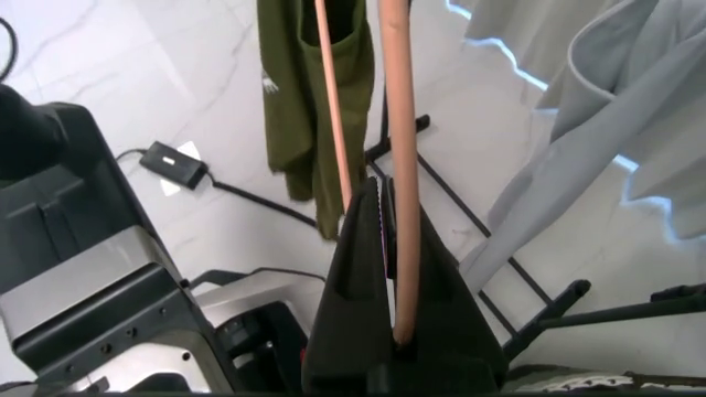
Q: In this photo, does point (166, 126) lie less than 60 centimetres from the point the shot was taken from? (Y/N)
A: N
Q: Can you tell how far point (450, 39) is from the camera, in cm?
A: 147.1 centimetres
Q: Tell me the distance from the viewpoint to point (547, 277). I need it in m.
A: 1.050 metres
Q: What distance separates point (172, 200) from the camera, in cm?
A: 117.3 centimetres
